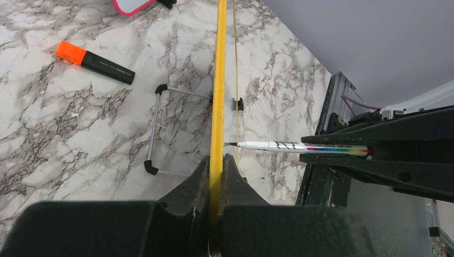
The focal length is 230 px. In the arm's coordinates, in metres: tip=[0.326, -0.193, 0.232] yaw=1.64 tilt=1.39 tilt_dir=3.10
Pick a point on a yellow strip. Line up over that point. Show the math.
Yellow strip: at (219, 62)
Spot straight below the gripper: (143, 210)
Offset right in the image ≈ -0.016 m (as if seen from straight overhead; perspective puts the point's pixel right of the landing spot)
Offset up in the image ≈ 0.050 m
Image right, in the arm's axes = (cos(yaw), sin(yaw)) = (cos(1.64), sin(1.64)) = (-0.069, 0.998)
Image up, in the arm's axes = (-sin(yaw), cos(yaw)) = (-0.998, -0.069)
Move = offset right × image right + offset up × image up = -0.016 × (-0.069, 0.998) + 0.050 × (-0.998, -0.069) = (-0.049, -0.019) m
Target = tip + move = (0.326, -0.193) + (-0.049, -0.019) = (0.277, -0.212) m
Length of the move = √((-0.049)² + (-0.019)²) = 0.053 m
Lined up already (within 0.02 m)? 0.053 ≥ 0.02, so no
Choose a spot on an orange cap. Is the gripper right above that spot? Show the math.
Orange cap: at (70, 52)
Spot straight below the gripper: (143, 210)
Offset right in the image ≈ -0.139 m
Offset up in the image ≈ 0.200 m
Image right, in the arm's axes = (cos(yaw), sin(yaw)) = (cos(1.64), sin(1.64)) = (-0.069, 0.998)
Image up, in the arm's axes = (-sin(yaw), cos(yaw)) = (-0.998, -0.069)
Move = offset right × image right + offset up × image up = -0.139 × (-0.069, 0.998) + 0.200 × (-0.998, -0.069) = (-0.190, -0.153) m
Target = tip + move = (0.326, -0.193) + (-0.190, -0.153) = (0.136, -0.346) m
Length of the move = √((-0.190)² + (-0.153)²) = 0.244 m
Lined up (within 0.02 m)? 0.244 ≥ 0.02, so no
